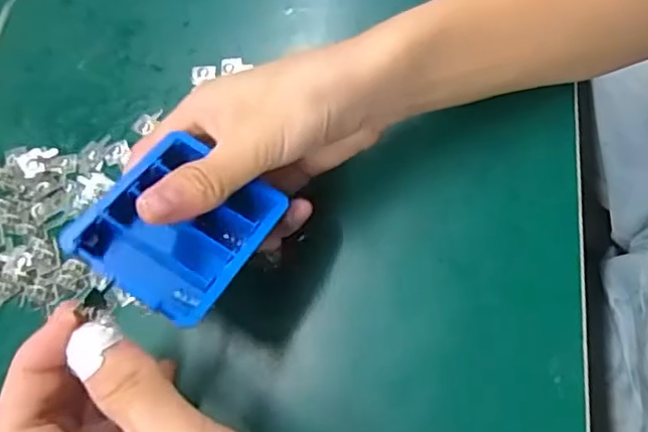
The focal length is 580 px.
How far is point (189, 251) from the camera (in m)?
0.247
